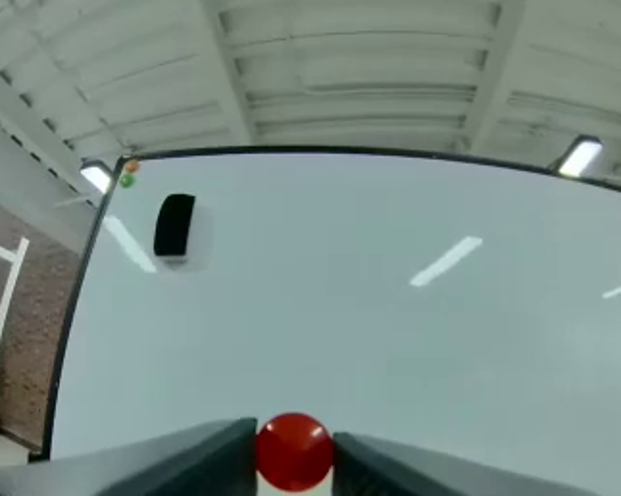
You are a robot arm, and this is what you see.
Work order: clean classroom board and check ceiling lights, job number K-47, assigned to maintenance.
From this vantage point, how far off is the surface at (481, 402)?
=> 0.335 m
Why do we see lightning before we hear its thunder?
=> Light travels much faster than sound.
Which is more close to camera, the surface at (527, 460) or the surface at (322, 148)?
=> the surface at (527, 460)
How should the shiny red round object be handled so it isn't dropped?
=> Grip it gently but securely
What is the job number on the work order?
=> K-47
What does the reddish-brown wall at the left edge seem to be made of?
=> Brick
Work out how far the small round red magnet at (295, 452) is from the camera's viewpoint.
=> 0.092 m
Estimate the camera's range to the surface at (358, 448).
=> 0.085 m
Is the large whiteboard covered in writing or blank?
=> The visible part of the whiteboard is blank.
